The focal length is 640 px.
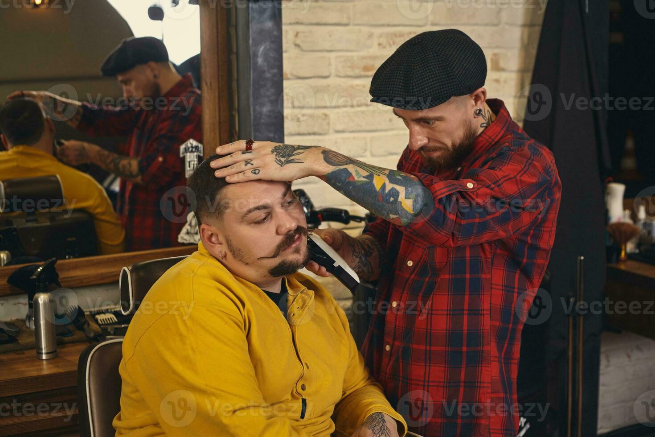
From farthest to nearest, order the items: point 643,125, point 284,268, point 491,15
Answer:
point 643,125
point 491,15
point 284,268

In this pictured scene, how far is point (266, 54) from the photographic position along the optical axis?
2184 mm

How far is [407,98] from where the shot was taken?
154 cm

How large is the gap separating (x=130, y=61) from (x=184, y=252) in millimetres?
682

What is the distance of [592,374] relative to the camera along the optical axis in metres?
2.65

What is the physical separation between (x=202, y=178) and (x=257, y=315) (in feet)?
1.14

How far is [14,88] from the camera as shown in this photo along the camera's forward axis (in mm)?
2029

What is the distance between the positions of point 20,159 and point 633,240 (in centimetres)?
247

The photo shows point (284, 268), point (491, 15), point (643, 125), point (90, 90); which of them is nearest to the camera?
point (284, 268)

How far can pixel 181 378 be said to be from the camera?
1296 millimetres

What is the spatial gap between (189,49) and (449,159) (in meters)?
1.07

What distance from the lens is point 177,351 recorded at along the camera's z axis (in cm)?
132

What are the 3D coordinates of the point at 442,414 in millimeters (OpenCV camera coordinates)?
(293, 499, 1646)

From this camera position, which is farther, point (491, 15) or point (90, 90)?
point (491, 15)

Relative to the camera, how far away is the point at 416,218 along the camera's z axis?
4.64 feet

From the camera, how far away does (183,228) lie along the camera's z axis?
7.67 ft

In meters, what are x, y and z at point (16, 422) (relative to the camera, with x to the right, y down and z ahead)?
(-0.86, 0.56, 1.77)

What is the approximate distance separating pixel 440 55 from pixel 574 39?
1135mm

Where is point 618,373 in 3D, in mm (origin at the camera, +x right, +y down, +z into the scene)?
(1410, 749, 3121)

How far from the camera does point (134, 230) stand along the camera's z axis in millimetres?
2281

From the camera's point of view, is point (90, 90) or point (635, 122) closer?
point (90, 90)

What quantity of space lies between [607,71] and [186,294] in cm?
199
